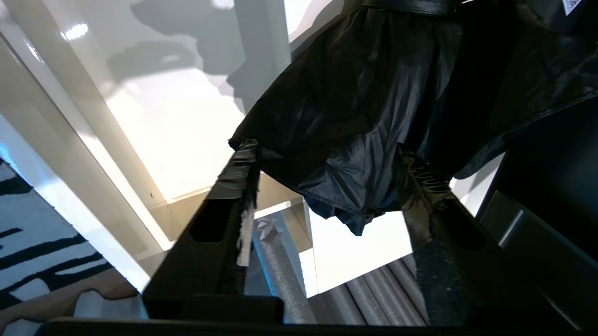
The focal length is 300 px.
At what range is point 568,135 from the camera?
1.324ft

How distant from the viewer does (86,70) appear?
27.8 centimetres

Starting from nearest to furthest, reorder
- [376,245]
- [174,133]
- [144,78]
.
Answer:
[144,78], [174,133], [376,245]

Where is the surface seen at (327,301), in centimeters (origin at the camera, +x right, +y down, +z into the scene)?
(6.2, 29.1, 66.3)

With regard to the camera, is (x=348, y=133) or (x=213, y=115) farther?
(x=213, y=115)

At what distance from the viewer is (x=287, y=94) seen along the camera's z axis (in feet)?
0.603

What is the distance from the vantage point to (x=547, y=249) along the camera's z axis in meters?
0.604

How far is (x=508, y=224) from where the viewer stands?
0.650 metres

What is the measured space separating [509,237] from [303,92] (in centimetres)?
71.8

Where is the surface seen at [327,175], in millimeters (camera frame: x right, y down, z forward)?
(16, 3, 169)

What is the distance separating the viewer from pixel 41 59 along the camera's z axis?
0.214 m

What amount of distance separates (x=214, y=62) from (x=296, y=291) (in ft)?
1.722

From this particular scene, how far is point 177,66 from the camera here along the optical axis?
12.17 inches

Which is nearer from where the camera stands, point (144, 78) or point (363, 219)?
point (363, 219)

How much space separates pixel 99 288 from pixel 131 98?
0.789m

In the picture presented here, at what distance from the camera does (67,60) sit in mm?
250

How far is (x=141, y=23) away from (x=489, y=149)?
299 mm

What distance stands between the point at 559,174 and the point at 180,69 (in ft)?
1.717

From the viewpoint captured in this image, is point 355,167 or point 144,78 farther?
point 144,78

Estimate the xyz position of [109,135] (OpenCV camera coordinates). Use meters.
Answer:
(-0.181, -0.033, 0.287)

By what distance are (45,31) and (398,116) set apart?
267 mm

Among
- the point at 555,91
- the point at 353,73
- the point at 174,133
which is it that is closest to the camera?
the point at 555,91

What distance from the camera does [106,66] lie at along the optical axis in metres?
0.283
